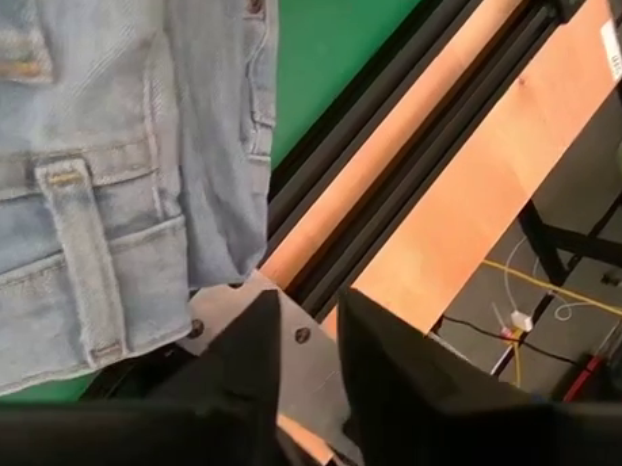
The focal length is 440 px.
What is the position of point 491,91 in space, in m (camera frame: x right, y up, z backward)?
(0.113, 0.089, -0.288)

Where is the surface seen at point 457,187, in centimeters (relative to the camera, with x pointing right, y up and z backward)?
(9.9, 3.1, -30.9)

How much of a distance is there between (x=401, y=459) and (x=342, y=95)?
0.197 metres

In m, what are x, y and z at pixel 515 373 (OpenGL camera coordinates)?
(0.930, -0.642, -2.081)

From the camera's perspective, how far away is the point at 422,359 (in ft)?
0.229

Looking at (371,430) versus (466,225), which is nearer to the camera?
(371,430)

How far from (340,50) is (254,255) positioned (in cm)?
12.4

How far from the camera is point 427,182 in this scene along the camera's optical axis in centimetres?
27.7

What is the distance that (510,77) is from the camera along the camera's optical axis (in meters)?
0.291

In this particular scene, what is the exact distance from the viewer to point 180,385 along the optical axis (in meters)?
0.059

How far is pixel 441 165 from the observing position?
0.280 meters

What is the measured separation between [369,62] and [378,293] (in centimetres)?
14.4

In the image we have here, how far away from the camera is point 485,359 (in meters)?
1.940

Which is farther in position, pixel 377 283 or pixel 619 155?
pixel 619 155

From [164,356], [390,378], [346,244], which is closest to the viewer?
[390,378]

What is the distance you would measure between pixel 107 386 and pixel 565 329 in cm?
245.0

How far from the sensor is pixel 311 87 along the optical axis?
0.226 metres

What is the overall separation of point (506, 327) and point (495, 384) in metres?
2.085

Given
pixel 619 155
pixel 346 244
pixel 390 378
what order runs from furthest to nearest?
pixel 619 155 → pixel 346 244 → pixel 390 378

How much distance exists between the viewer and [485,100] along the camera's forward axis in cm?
28.7

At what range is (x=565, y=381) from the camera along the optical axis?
235.9 centimetres

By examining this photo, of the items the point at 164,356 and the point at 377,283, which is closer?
the point at 164,356

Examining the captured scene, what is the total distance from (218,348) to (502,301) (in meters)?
1.998
